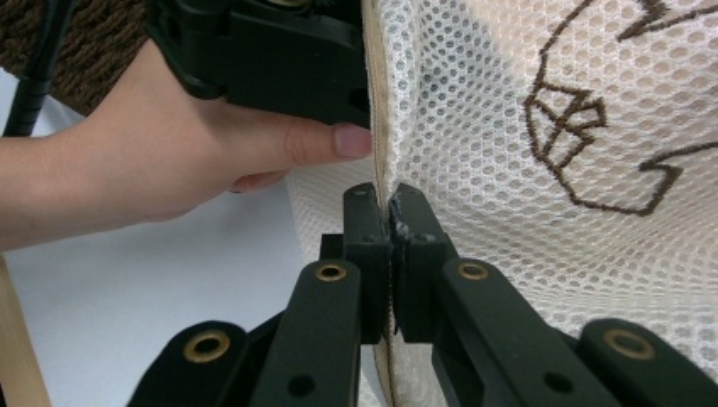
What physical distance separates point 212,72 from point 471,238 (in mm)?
114

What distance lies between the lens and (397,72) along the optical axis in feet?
0.297

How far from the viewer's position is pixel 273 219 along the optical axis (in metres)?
0.218

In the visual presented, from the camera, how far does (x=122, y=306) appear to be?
22.6cm

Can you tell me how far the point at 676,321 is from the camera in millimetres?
119

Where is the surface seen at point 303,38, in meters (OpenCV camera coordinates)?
(-0.014, -0.044, 0.098)

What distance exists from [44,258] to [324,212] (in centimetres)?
22.2

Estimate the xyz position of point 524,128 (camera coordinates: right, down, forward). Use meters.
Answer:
(0.060, -0.027, 0.133)

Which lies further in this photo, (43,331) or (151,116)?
(43,331)

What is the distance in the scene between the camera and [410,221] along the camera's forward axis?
3.37 inches

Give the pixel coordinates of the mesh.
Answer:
(549, 170)

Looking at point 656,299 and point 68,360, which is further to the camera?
point 68,360

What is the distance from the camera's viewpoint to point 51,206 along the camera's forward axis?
0.152 meters

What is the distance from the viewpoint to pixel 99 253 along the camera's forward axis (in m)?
0.249

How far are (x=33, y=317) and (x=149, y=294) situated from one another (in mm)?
96

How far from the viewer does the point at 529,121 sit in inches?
5.22

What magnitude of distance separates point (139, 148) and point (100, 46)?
16.9cm

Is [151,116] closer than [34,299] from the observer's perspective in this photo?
Yes
